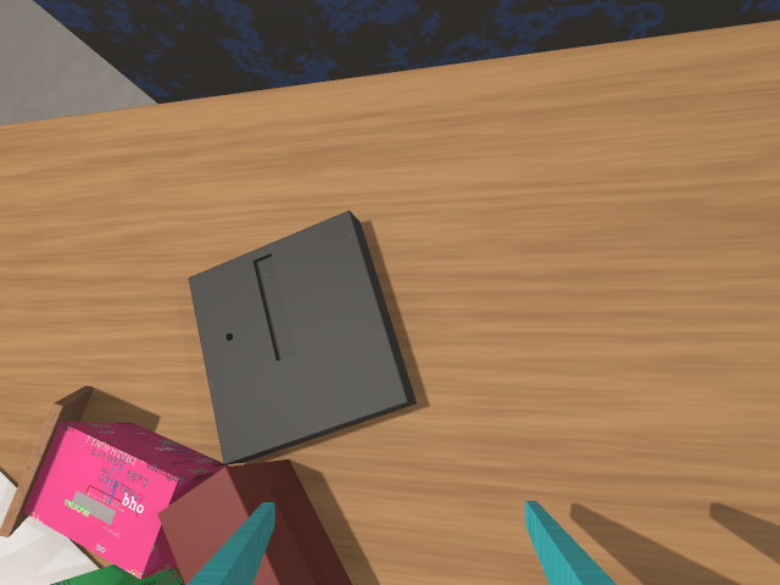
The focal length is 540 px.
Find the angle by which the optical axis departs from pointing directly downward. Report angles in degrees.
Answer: 21 deg
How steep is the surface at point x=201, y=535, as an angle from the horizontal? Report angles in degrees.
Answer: 0 deg
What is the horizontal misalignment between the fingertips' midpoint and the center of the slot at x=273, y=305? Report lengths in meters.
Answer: 0.153 m
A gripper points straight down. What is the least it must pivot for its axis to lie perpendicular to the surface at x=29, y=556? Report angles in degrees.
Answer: 61 deg
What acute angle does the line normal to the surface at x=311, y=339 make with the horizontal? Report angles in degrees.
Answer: 90 deg
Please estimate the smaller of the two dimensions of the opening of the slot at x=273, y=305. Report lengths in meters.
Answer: 0.013 m
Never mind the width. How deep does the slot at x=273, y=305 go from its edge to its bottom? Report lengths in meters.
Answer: 0.004 m
